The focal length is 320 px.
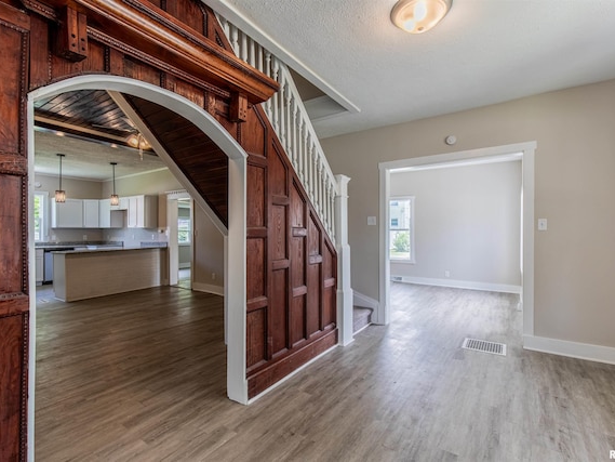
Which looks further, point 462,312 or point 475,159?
point 462,312

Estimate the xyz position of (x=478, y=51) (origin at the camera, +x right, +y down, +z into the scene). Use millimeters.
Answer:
(1310, -1378, 2520)

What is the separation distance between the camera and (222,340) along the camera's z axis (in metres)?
3.60

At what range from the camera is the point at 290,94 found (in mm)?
2866

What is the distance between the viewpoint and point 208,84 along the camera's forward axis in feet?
6.63

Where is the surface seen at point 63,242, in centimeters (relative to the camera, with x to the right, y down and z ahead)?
(-605, 30, 781)

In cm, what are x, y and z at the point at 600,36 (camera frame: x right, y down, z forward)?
(207, -138, 235)

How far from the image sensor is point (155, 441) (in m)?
1.89

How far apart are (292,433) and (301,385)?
1.94ft

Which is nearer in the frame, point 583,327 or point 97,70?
point 97,70

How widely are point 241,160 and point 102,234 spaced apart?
8045 millimetres

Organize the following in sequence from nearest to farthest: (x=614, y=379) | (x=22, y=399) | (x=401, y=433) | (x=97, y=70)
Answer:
(x=22, y=399), (x=97, y=70), (x=401, y=433), (x=614, y=379)

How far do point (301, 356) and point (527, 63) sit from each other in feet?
10.2

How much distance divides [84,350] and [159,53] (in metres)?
3.07

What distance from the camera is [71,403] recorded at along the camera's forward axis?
7.47 feet

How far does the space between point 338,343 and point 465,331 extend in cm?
163

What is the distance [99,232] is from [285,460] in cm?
878

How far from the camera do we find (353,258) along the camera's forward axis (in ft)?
14.7

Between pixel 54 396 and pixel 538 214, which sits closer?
pixel 54 396

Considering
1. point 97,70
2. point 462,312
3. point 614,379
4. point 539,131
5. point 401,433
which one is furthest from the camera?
point 462,312

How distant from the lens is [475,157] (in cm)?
367

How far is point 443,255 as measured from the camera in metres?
6.77

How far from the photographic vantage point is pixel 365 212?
4380mm
